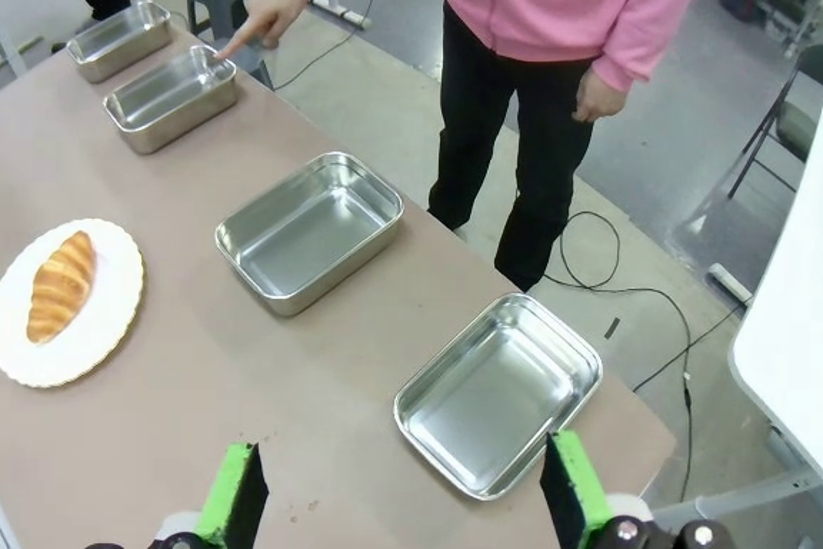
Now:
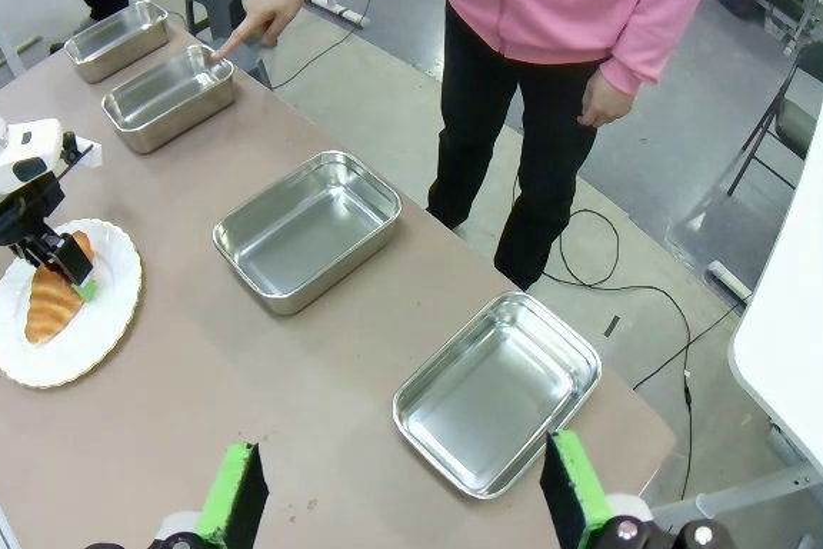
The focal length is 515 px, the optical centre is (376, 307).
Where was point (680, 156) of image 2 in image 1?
[681, 159]
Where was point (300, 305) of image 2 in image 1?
[302, 306]
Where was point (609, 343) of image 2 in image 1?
[609, 346]
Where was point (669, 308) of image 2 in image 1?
[669, 310]
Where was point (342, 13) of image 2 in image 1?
[343, 14]
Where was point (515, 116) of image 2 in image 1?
[512, 116]
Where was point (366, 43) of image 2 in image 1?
[368, 45]
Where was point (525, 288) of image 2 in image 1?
[525, 289]
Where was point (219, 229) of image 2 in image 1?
[221, 230]
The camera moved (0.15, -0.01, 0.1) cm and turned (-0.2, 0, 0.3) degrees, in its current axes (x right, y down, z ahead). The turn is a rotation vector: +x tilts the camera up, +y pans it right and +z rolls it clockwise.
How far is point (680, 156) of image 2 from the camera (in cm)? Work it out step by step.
Match in image 1: (681, 159)
Lens distortion: too large to triangulate
Depth by eye ≈ 195.6 cm
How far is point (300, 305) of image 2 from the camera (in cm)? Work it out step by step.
Match in image 1: (302, 306)
Lens distortion: small
Corrected for the turn = (302, 306) rotated by (0.2, 0, -0.3) degrees = (302, 305)
Parallax in x = 302 - 300 = 2 px, too small to triangulate
Depth by eye ≈ 53.1 cm
